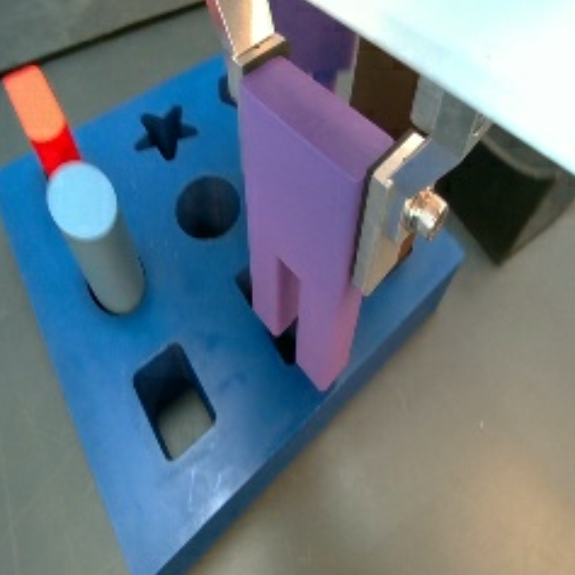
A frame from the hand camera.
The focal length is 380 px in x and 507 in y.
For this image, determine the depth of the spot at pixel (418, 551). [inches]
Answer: 8.5 inches.
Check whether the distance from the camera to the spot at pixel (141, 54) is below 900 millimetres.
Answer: Yes.
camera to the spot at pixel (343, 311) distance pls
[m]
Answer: 0.149 metres.
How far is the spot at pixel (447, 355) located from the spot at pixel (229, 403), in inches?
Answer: 6.4 inches.
